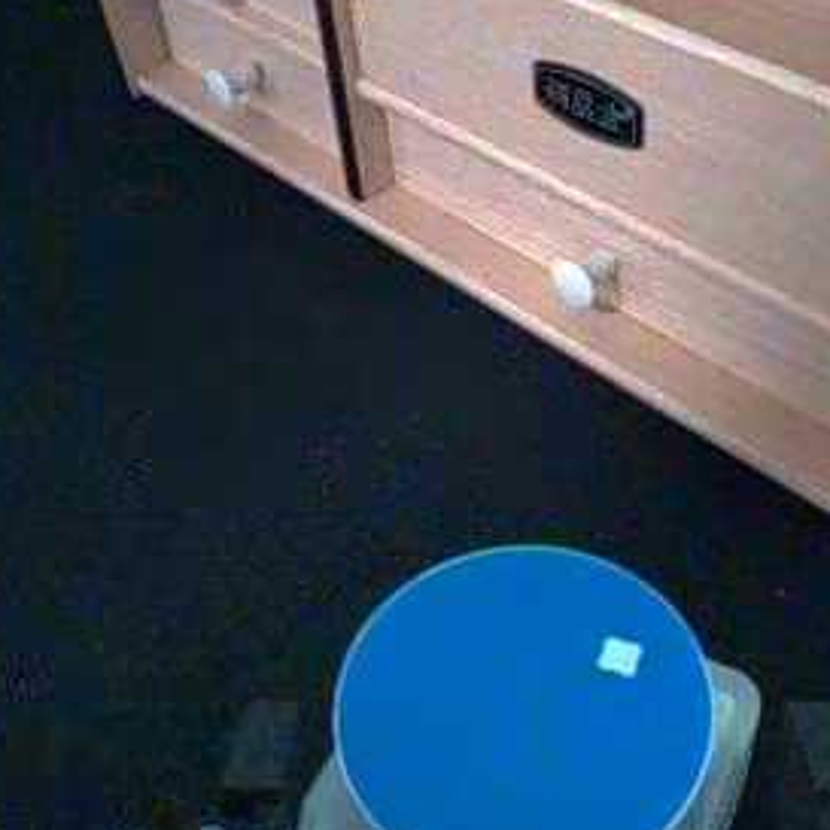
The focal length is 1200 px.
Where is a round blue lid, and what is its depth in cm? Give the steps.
Pixel: (524, 694)
Edges: (335, 720), (712, 720)
Span in the image = 712 - 335 = 377 px
Real span ≈ 5.2 cm
Depth = focal length × real span / span in the image = 1200 × 5.2 / 377 = 16.6 cm
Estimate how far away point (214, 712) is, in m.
0.232
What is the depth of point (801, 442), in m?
0.260
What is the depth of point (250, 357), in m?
0.302
